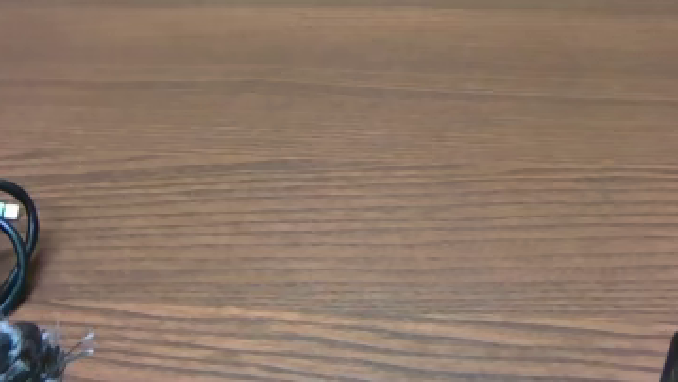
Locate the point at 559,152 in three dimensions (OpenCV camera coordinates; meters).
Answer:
(0.145, -0.025, 0.395)

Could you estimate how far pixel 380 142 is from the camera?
0.41 meters

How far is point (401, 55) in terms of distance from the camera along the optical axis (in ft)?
1.66

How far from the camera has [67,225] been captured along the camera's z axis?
0.35 metres

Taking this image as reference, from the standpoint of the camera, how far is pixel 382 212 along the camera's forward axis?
0.35 meters

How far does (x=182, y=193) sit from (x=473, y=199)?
17.2 cm

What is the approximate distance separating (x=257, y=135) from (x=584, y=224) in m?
0.22

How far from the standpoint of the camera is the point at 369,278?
315 mm

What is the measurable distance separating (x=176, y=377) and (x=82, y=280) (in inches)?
3.23

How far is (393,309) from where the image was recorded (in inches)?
11.78

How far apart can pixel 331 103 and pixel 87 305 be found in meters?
0.22

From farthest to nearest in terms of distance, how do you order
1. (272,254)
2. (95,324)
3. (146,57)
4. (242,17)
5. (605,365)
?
(242,17), (146,57), (272,254), (95,324), (605,365)

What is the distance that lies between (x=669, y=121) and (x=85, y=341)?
1.281 ft

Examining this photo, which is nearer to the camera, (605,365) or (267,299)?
(605,365)

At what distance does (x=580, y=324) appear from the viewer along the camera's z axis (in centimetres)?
28.9

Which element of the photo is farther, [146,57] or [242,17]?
[242,17]

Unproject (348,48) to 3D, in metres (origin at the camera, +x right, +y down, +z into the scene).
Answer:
(0.008, -0.123, 0.518)

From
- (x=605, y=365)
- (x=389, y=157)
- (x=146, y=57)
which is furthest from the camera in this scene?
(x=146, y=57)

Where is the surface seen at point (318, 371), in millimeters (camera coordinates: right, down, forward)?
(-9, 78, 275)

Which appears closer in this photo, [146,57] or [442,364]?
[442,364]

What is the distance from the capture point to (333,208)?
1.171ft

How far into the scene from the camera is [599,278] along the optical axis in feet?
1.02

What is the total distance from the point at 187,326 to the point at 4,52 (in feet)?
1.20
